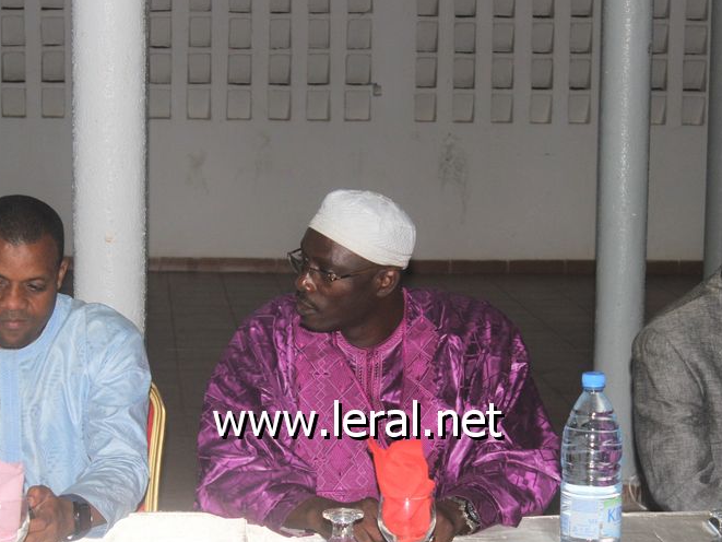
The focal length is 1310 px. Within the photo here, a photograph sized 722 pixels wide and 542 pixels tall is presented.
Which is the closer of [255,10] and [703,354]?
[703,354]

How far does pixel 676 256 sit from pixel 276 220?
3.56 m

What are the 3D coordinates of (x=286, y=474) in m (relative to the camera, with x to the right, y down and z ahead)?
(-0.17, 0.46, 2.95)

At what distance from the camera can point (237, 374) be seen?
312 centimetres

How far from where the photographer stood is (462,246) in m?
11.6

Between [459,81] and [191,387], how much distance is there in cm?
493

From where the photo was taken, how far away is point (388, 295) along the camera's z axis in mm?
3166

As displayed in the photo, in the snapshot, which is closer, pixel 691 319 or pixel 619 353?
pixel 691 319

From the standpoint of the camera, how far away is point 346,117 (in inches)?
443

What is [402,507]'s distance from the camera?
88.7 inches

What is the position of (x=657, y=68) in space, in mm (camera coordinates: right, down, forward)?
(2510, -1719, 11183)

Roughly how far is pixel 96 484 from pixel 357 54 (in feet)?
28.8

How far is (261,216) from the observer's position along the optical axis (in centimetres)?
1137

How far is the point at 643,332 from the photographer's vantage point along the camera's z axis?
338 cm

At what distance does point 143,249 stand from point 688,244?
8397mm

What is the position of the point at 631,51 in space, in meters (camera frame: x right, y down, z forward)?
(1.06, -0.86, 5.16)

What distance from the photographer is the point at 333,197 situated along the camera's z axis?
10.2 ft

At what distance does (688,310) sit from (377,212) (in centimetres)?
88

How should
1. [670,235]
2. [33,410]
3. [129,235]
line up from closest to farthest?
1. [33,410]
2. [129,235]
3. [670,235]

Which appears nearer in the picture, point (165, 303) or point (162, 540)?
point (162, 540)

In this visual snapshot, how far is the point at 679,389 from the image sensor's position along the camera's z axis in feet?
10.8

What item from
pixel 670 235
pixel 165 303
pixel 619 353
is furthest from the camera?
pixel 670 235

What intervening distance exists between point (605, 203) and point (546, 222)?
6.32 meters
